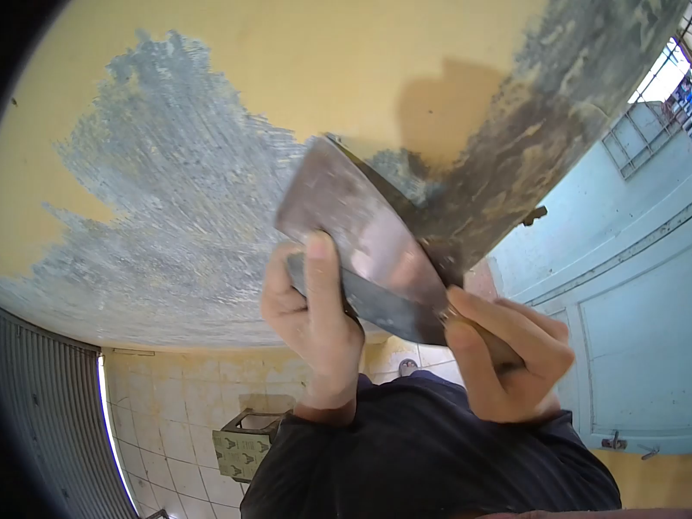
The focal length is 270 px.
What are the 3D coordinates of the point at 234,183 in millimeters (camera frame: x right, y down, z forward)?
(-71, -47, 152)

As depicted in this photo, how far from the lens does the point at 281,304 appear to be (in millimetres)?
182

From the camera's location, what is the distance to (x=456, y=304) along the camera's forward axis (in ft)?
0.478

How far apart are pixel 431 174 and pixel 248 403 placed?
161.8 cm

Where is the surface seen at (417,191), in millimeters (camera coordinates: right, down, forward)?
(50, -49, 181)

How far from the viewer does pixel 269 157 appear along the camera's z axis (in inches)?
5.46

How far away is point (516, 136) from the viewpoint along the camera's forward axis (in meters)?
0.126

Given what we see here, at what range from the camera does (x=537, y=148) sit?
0.439 ft

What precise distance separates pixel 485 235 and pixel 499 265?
5.620 feet

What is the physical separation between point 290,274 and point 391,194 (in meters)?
0.090

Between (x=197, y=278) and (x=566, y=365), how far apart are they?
14.45 inches

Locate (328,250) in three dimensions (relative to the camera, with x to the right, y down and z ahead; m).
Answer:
(-0.011, -0.005, 0.159)

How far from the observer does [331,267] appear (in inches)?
6.38

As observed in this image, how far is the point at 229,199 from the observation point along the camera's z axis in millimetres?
166

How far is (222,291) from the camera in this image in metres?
0.342

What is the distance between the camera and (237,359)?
1.407m
